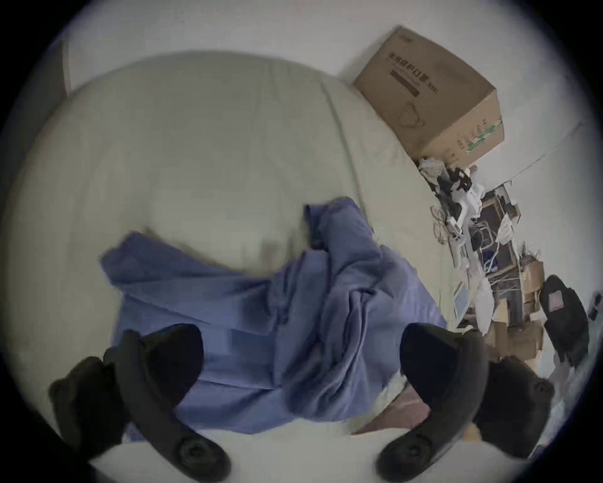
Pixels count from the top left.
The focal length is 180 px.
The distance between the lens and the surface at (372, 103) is 66 cm.
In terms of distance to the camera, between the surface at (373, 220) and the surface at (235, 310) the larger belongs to the surface at (373, 220).
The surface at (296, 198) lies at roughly 26 cm from the camera.
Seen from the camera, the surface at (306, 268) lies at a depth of 20 cm.
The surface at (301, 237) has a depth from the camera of 24 cm.
